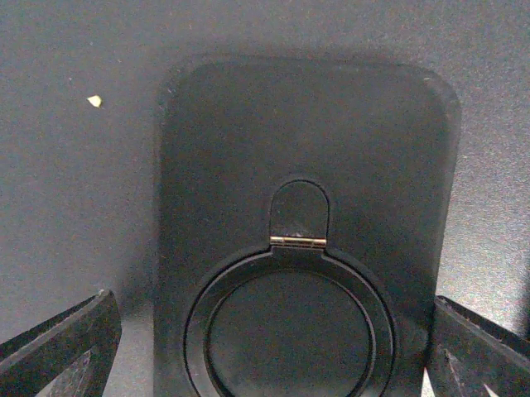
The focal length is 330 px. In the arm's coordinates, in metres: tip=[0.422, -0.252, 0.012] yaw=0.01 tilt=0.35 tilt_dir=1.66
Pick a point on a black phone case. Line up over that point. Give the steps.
Black phone case: pixel (302, 165)
Going straight down, the gripper lands at: (268, 313)
Gap right in the picture ≈ 0.008 m
Gap up in the picture ≈ 0.043 m
Picture right, in the arm's axes = (cos(yaw), sin(yaw)) = (cos(0.01), sin(0.01)) = (1.000, 0.010)
Picture up, in the arm's axes = (-sin(yaw), cos(yaw)) = (-0.010, 1.000)
Move = gap right * picture right + gap up * picture up = 0.008 * (1.000, 0.010) + 0.043 * (-0.010, 1.000) = (0.008, 0.043) m
Goal = tip + move = (0.422, -0.252) + (0.008, 0.043) = (0.430, -0.209) m
Distance to move = sqrt(0.008^2 + 0.043^2) = 0.044 m
Lined up to begin with (within 0.02 m)? 0.044 >= 0.02, so no
